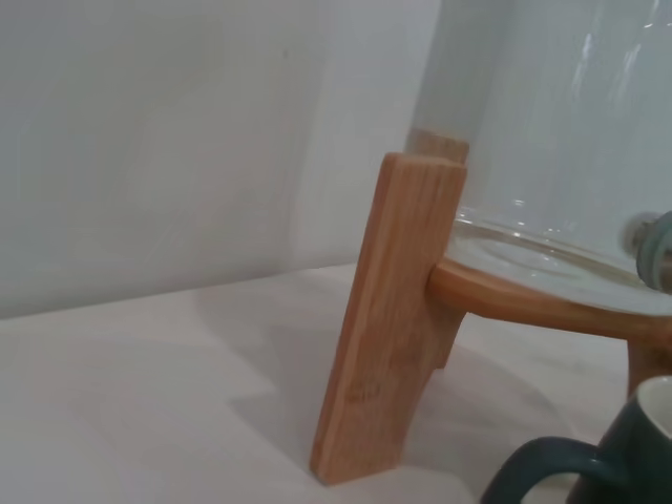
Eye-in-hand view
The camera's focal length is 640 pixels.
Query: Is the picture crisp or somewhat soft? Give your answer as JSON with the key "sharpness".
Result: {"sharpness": "somewhat soft"}
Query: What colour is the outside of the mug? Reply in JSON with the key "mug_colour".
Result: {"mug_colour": "dark green-grey"}
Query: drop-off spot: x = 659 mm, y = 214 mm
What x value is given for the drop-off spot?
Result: The drop-off spot's x value is 659 mm.
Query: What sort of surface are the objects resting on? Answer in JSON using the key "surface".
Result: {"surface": "a plain, pale flat surface next to a wall"}
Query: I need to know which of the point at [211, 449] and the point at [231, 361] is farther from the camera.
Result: the point at [231, 361]
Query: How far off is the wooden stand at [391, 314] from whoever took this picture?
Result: 0.250 meters
